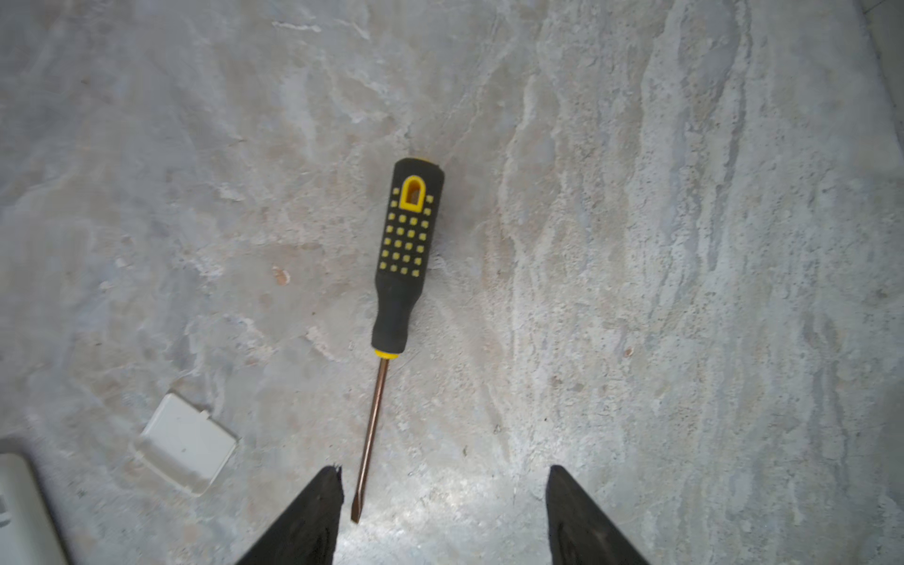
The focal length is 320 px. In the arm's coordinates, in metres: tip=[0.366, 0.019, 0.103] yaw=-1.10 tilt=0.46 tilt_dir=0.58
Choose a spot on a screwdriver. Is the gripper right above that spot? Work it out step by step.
Screwdriver: at (408, 245)
Going straight down, the gripper lands at: (440, 395)
Gap right in the image ≈ -0.015 m
Gap up in the image ≈ 0.076 m
Image right, in the arm's axes = (cos(yaw), sin(yaw)) = (cos(-1.10), sin(-1.10)) = (0.454, -0.891)
Image up, in the arm's axes = (-sin(yaw), cos(yaw)) = (0.891, 0.454)
Move = gap right × image right + gap up × image up = -0.015 × (0.454, -0.891) + 0.076 × (0.891, 0.454) = (0.061, 0.048) m
New position = tip + move = (0.366, 0.019) + (0.061, 0.048) = (0.427, 0.067) m
Length of the move = √(0.061² + 0.048²) = 0.078 m
Lined up (within 0.02 m)? 0.078 ≥ 0.02, so no
